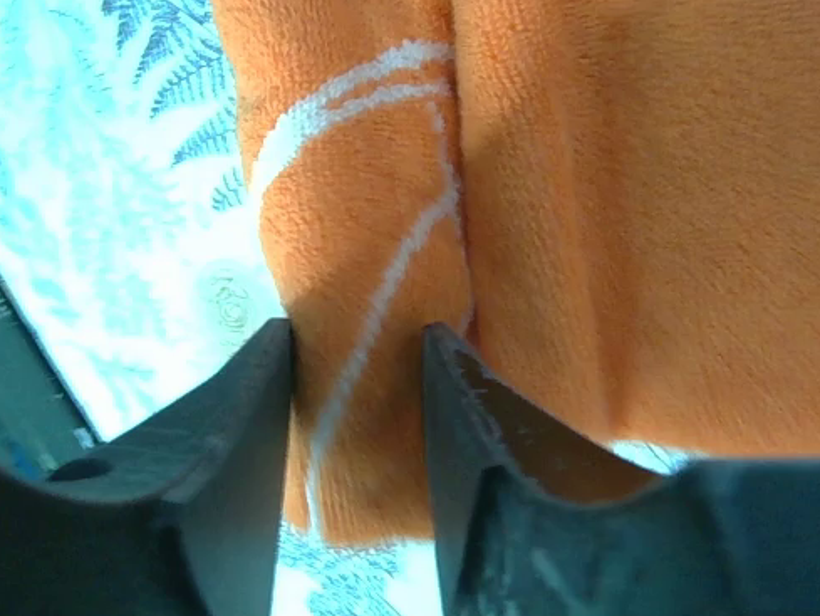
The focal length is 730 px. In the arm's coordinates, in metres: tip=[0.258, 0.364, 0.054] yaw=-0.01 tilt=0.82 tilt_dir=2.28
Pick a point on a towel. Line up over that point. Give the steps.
Towel: at (653, 94)
Where the gripper would land: (356, 331)
Error right in the image ≈ 0.044 m
Error up in the image ≈ 0.046 m
Image right, in the arm's axes = (cos(yaw), sin(yaw)) = (cos(-0.01), sin(-0.01)) = (1.000, -0.010)
Image up, in the arm's axes = (-sin(yaw), cos(yaw)) = (0.010, 1.000)
Move = error right × image right + error up × image up = 0.044 × (1.000, -0.010) + 0.046 × (0.010, 1.000) = (0.044, 0.046) m
Goal = tip + move = (0.258, 0.364) + (0.044, 0.046) = (0.302, 0.410) m
Distance to move = √(0.044² + 0.046²) = 0.064 m
Lined up already (within 0.02 m)? 0.064 ≥ 0.02, so no
